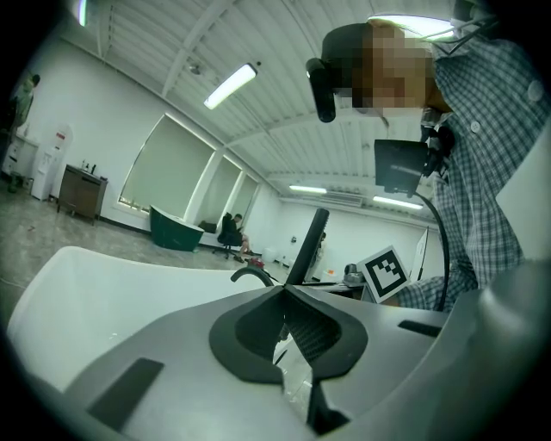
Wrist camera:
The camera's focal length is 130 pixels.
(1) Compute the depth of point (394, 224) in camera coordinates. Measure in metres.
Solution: 3.295 m.
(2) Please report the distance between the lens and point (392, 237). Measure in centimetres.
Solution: 325.9 cm.
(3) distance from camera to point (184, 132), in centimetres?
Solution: 240.6 cm.
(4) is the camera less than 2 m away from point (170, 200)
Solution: No.
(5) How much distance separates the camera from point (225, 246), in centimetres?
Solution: 358.0 cm.
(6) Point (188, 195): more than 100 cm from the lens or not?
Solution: Yes.
